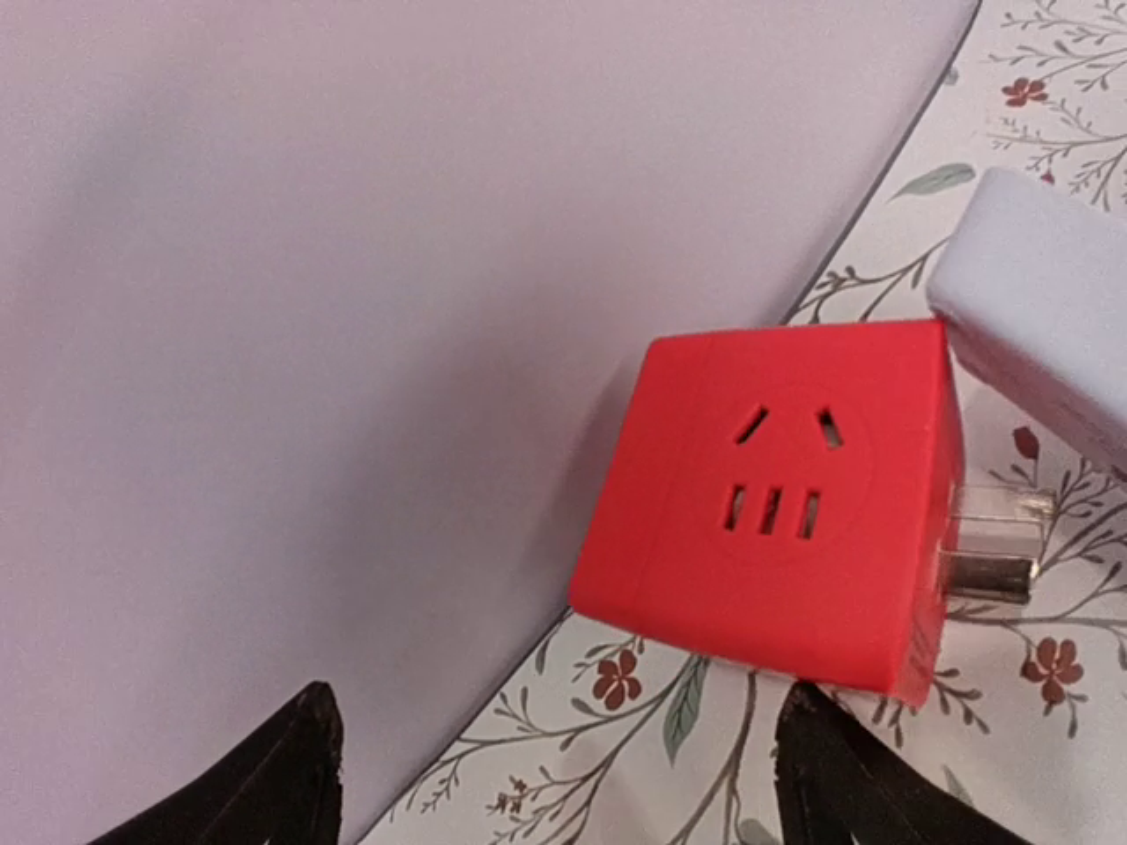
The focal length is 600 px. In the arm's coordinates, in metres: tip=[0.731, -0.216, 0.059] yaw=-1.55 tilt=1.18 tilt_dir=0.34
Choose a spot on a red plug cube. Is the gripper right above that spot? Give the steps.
Red plug cube: pixel (768, 532)
Spot straight below the gripper: (702, 741)
Offset right in the image ≈ 0.041 m
Offset up in the image ≈ 0.023 m
Image right, in the arm's axes = (cos(yaw), sin(yaw)) = (cos(-1.55), sin(-1.55)) = (0.021, -1.000)
Image up, in the arm's axes = (-sin(yaw), cos(yaw)) = (1.000, 0.021)
Move = offset right × image right + offset up × image up = 0.041 × (0.021, -1.000) + 0.023 × (1.000, 0.021) = (0.024, -0.041) m
New position = tip + move = (0.731, -0.216) + (0.024, -0.041) = (0.755, -0.257) m
Length of the move = √(0.024² + (-0.041)²) = 0.048 m
Lined up (within 0.02 m)? 0.048 ≥ 0.02, so no
